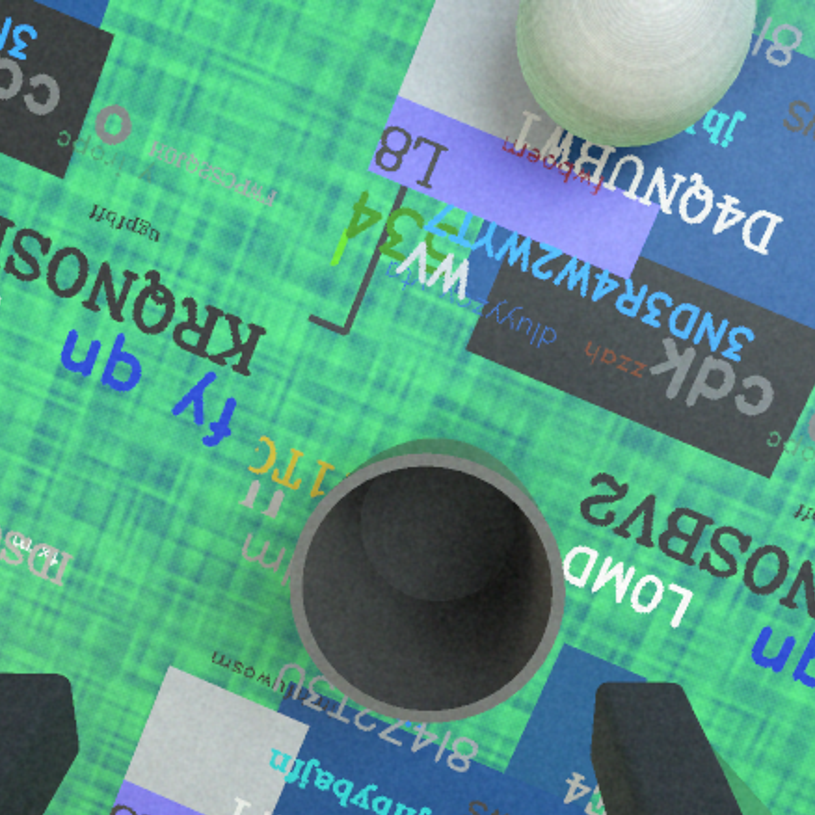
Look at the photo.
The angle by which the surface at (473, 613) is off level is 84 deg.
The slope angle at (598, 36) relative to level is 36 deg.
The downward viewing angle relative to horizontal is 85 deg.
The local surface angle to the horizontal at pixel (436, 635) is 86 deg.
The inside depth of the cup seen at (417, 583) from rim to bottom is 83 millimetres.
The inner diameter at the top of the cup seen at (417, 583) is 62 millimetres.
